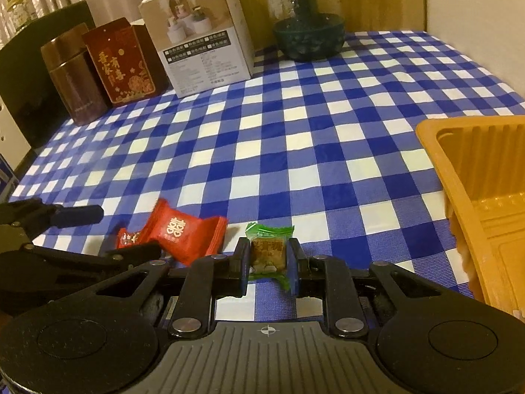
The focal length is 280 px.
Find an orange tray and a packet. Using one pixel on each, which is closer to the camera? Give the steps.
Orange tray: at (454, 177), depth ≈ 12.8 cm
Packet: at (183, 237), depth ≈ 19.8 cm
Depths: 12.8 < 19.8
Closer to the camera: orange tray
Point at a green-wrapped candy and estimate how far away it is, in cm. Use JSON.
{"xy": [267, 250], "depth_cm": 13.3}
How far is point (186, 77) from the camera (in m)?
0.420
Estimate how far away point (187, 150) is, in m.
0.321
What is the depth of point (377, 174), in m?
0.229
